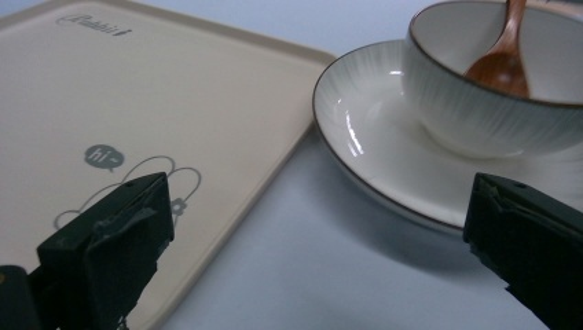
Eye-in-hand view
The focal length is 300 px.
<question>Measure the straight-line distance from the surface at <400, 220> to the saucer at <385, 147>. Give it in m. Number only.</question>
<answer>0.052</answer>
<question>Measure the straight-line distance from the surface at <154, 215> to the bowl at <495, 90>. Give it in m. Number only.</question>
<answer>0.143</answer>
<question>Measure the straight-line distance from the surface at <98, 59> to the surface at <326, 285>. Give it in m. Number only.</question>
<answer>0.295</answer>
